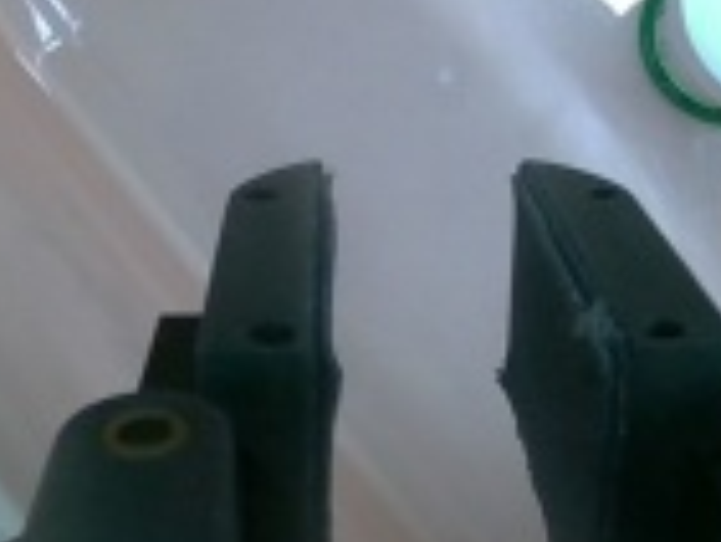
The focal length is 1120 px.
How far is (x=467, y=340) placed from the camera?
0.243 meters

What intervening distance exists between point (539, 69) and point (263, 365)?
0.568 feet

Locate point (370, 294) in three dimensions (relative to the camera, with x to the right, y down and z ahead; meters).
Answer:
(0.002, 0.005, 0.244)

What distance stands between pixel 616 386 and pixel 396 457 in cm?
17.0

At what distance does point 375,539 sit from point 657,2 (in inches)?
5.08

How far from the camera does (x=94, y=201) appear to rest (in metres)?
0.246

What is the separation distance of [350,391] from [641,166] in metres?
0.079

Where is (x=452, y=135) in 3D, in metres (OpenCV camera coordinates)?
(0.020, -0.029, 0.240)

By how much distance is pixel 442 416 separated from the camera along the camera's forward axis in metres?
0.245

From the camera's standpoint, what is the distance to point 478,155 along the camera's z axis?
23.9 centimetres

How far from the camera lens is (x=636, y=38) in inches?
9.24

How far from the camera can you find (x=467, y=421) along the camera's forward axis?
0.802ft

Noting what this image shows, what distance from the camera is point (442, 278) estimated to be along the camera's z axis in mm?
242

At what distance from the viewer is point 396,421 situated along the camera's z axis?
0.807 ft

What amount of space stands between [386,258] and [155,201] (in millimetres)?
53

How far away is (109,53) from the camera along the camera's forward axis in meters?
0.245

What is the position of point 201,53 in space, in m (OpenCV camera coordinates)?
(-0.035, -0.048, 0.243)
